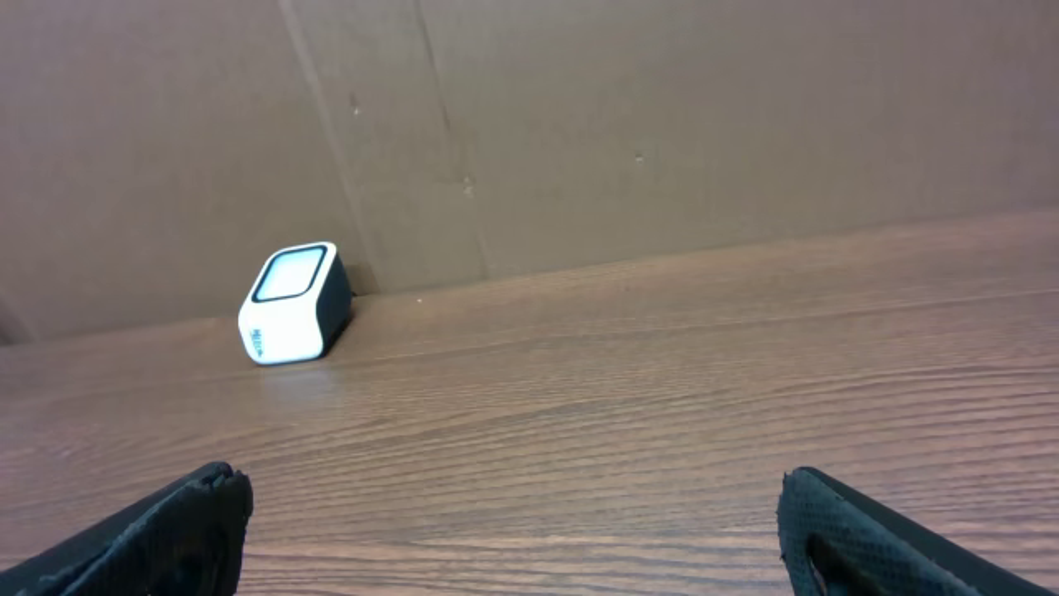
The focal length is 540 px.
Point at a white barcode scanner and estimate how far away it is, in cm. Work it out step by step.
Pixel: (295, 313)
Opposite edges: (238, 313), (351, 294)
Apparent size = sqrt((351 - 238)**2 + (313 - 294)**2) = 115 px
True size ~ 12.0 cm
Distance from the camera = focal length * true size / apparent size = 540 * 12.0 / 115 = 56.3 cm
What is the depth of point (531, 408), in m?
0.414
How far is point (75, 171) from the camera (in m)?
0.685
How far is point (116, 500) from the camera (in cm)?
41.8
